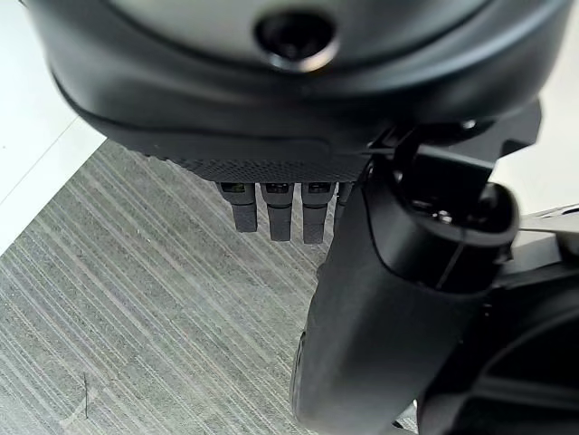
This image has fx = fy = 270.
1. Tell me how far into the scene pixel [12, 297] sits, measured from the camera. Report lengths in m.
Around 0.572 m.
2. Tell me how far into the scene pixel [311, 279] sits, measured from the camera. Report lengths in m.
Around 0.565 m.
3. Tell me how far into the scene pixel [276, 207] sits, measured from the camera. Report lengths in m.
Around 0.149 m.
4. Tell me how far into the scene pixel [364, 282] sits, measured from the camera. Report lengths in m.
Around 0.062 m.
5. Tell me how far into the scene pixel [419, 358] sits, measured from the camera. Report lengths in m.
Around 0.063 m.
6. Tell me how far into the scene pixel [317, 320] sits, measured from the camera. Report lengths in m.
Around 0.080 m.
